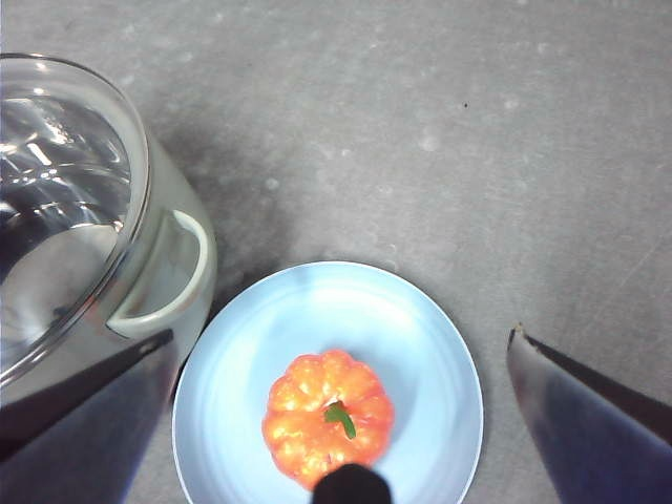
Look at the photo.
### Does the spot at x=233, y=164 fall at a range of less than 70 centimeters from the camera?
yes

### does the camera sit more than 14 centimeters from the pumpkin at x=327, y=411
yes

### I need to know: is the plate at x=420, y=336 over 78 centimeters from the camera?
no

